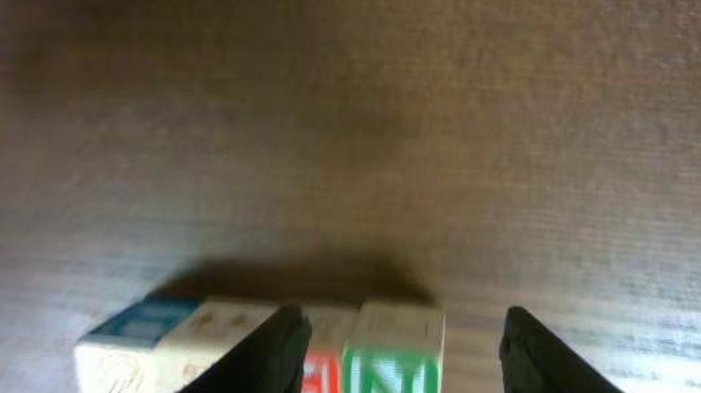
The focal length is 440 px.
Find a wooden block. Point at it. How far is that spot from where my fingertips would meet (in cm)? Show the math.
Where the fingertips would meet: at (400, 327), depth ≈ 9.5 cm
Wooden block: at (395, 345), depth ≈ 13.3 cm
Ahead = object depth - fingertip depth = 13.3 - 9.5 = 3.8 cm
Right of the fingertips ≈ -0.2 cm
Down from the fingertips ≈ 2.0 cm
Total distance = √(ahead² + right² + down²) = √(3.8² + (-0.2)² + 2.0²) = 4.3 cm
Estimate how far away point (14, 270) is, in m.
0.177
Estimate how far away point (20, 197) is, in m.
0.172
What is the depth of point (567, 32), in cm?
13.7
